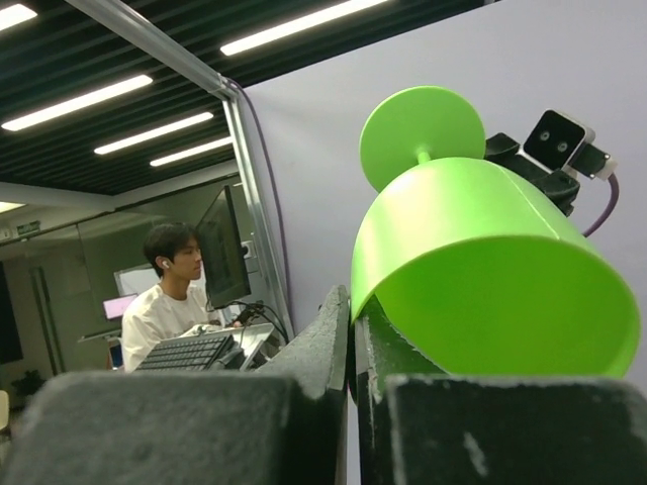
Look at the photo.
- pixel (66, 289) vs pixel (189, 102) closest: Pixel (189, 102)
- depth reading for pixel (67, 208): 4.70 meters
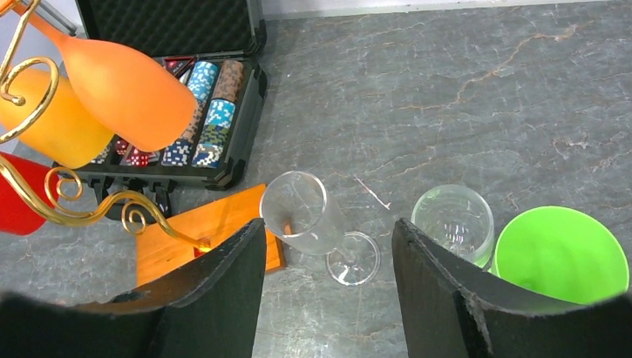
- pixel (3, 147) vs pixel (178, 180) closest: Pixel (178, 180)
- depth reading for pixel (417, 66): 0.55 meters
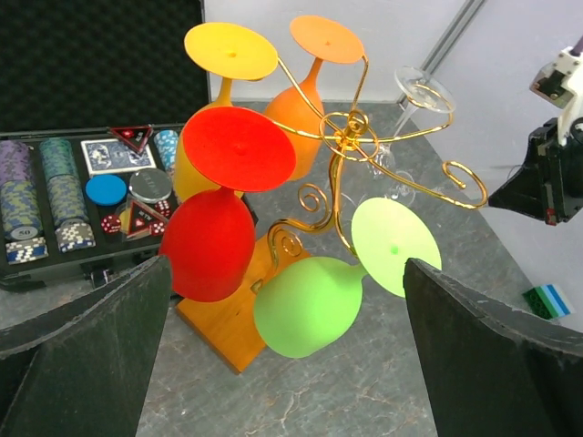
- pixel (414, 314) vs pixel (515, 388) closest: Pixel (515, 388)
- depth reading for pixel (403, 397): 0.56 meters
